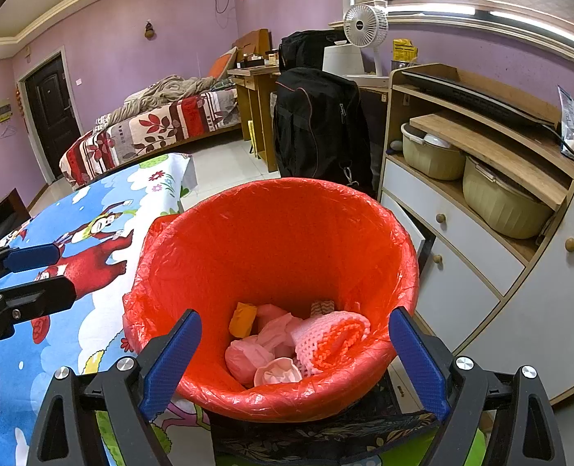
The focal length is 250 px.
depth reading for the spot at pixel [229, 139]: 238.6 centimetres
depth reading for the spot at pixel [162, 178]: 46.3 centimetres
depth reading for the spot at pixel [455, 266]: 51.9 centimetres
